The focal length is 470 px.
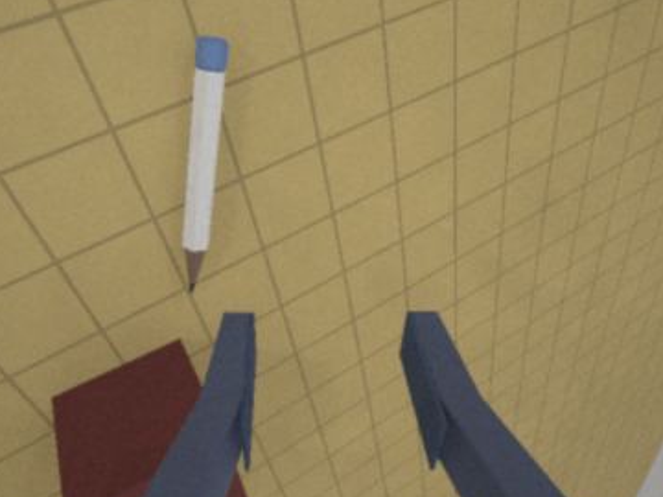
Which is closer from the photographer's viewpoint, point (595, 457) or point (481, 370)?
point (481, 370)

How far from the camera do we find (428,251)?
0.782 ft

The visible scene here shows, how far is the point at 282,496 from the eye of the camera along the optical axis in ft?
0.92

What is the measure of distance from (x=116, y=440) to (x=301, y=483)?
16.3 cm

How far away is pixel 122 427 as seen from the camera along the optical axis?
151 millimetres

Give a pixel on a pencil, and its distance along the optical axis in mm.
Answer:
(203,150), 138 mm

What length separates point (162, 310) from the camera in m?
0.17

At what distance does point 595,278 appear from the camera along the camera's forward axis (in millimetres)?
360

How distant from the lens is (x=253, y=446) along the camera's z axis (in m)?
0.24

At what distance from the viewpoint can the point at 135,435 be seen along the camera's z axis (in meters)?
0.15

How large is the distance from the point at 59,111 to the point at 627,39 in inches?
10.11

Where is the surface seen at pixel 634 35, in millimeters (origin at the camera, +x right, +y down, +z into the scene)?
(147, -105, 242)

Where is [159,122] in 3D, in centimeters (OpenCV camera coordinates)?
(-5.2, -3.8, 13.5)

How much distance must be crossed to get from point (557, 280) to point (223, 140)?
10.32 inches

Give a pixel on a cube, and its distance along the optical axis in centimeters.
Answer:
(126, 444), 14.6 centimeters

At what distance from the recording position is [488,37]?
19.1cm

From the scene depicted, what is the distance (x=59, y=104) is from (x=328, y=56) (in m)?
0.09
